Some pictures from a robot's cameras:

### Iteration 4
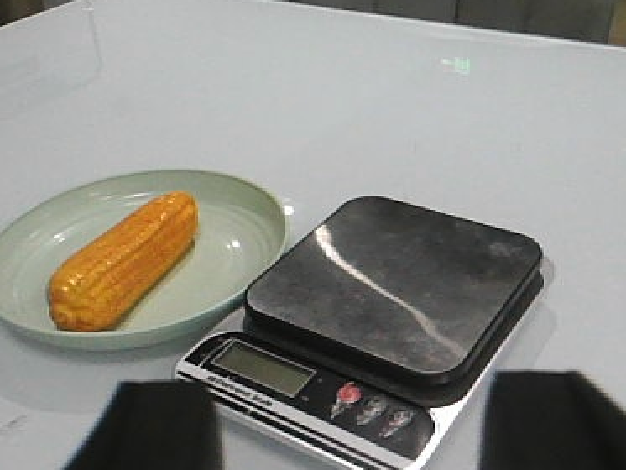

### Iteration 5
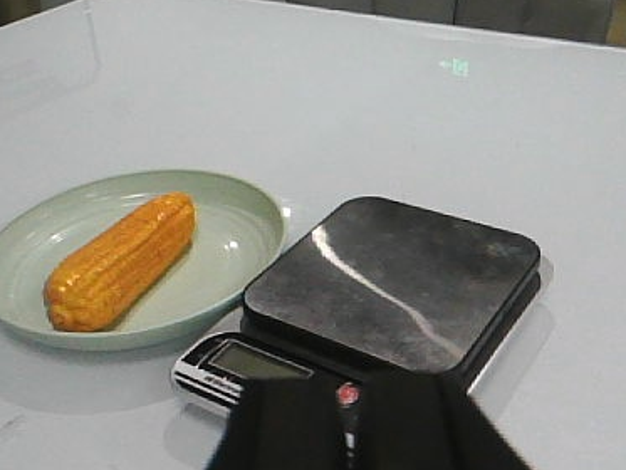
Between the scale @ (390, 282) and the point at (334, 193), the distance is 7 inches.
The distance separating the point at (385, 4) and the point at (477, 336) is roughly 38 inches.
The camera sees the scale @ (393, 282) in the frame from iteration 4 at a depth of 18 inches.
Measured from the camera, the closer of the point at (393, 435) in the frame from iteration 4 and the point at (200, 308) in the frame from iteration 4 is the point at (393, 435) in the frame from iteration 4.
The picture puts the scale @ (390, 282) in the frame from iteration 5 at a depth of 18 inches.
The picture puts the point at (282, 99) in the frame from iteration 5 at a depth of 32 inches.
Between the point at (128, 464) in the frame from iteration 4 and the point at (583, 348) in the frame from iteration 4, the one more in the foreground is the point at (128, 464) in the frame from iteration 4.
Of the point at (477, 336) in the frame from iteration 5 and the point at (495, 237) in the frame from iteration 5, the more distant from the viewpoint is the point at (495, 237) in the frame from iteration 5.
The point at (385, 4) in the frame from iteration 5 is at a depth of 51 inches.
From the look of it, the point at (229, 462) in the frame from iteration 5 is 4 inches from the camera.
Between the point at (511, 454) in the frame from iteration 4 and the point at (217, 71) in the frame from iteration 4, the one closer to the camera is the point at (511, 454) in the frame from iteration 4.
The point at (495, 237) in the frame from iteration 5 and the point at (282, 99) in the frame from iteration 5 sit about 14 inches from each other.
